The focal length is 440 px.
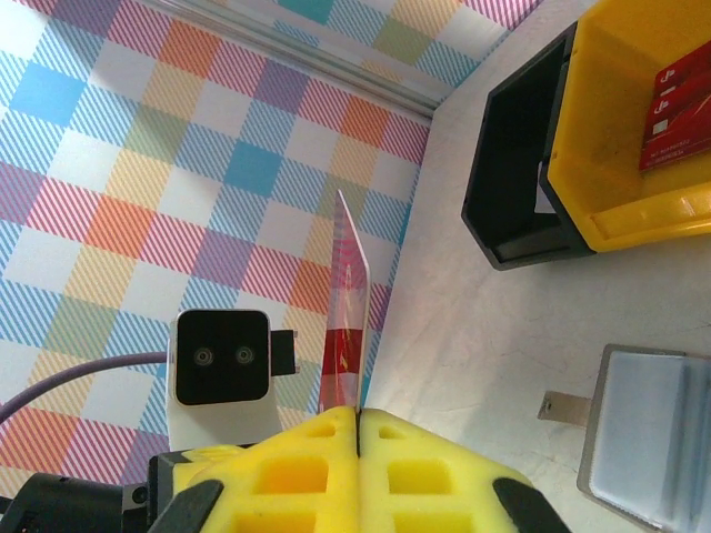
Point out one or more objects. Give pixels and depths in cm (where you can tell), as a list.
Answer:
- red card [347, 295]
- card holder [651, 433]: 25.8 cm

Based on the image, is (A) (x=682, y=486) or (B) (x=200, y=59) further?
(B) (x=200, y=59)

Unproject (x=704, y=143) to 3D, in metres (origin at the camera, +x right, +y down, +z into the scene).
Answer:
(0.230, -0.081, 0.280)

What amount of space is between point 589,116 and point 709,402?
0.670 feet

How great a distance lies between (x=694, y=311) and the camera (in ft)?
0.87

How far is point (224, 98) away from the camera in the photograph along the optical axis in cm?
79.9

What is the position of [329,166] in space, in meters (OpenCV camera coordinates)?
(-0.040, -0.196, 0.841)

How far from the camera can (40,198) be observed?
697 mm

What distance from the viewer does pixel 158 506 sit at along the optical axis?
0.515 ft

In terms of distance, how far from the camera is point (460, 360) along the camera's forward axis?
0.50 metres

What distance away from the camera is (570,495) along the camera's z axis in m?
0.31

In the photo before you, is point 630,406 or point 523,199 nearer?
point 630,406

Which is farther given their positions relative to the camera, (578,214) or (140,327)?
(140,327)

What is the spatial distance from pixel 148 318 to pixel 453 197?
0.53 m

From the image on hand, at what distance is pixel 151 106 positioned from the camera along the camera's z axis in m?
0.76

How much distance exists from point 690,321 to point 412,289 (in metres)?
0.44

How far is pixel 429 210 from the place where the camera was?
724 millimetres

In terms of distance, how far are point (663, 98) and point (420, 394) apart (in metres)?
0.40
